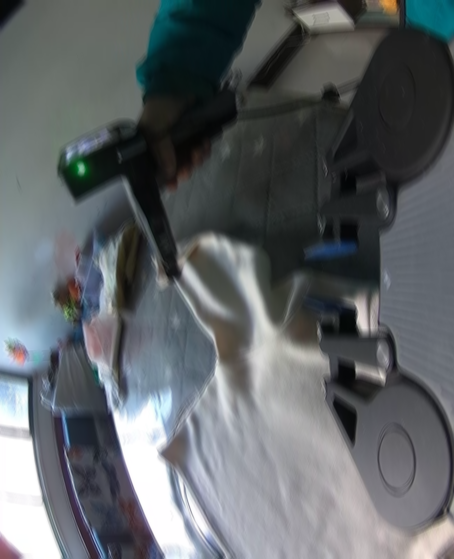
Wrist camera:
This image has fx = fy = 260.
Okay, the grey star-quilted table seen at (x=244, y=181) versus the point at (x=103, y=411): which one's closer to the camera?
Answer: The grey star-quilted table seen at (x=244, y=181).
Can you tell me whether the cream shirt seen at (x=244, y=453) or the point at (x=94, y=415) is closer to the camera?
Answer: The cream shirt seen at (x=244, y=453).
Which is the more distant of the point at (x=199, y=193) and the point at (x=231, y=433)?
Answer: The point at (x=199, y=193).
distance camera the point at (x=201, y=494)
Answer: 22.5 centimetres.
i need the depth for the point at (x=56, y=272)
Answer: 156.7 centimetres.
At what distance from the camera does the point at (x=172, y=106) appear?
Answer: 18.8 centimetres.
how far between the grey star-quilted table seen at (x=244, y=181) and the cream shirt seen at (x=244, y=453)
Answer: 27.8 centimetres.
